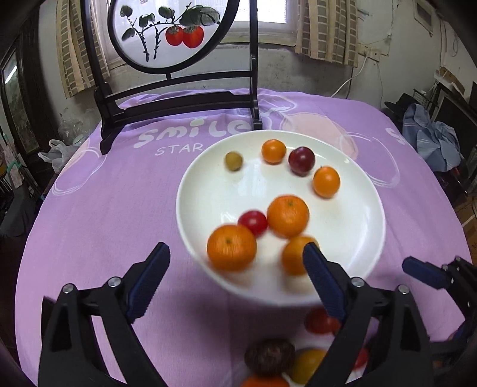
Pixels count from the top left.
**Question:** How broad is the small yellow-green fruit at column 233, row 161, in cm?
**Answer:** Approximately 2.6 cm.

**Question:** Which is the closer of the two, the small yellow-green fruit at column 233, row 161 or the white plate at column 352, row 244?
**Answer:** The white plate.

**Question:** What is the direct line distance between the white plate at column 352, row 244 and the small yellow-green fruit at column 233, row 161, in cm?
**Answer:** ~18.7 cm

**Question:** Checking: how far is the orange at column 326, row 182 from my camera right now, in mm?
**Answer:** 204 mm from the camera.

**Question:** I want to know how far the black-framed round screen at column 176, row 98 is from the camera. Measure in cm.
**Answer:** It's 34.0 cm away.

